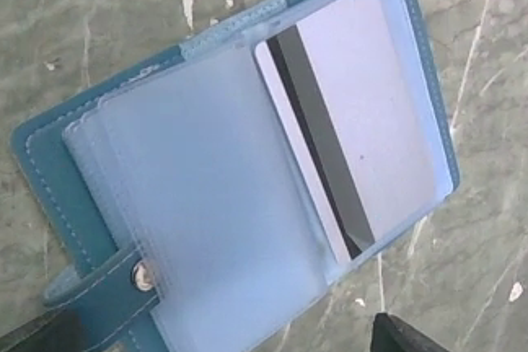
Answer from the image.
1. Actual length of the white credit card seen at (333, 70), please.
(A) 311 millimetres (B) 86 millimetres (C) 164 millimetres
B
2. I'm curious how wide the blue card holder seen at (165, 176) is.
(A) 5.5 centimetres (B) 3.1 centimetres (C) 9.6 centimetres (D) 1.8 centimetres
C
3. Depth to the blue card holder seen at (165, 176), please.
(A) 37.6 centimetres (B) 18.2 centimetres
B
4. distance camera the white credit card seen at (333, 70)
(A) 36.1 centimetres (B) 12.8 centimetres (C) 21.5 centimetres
C
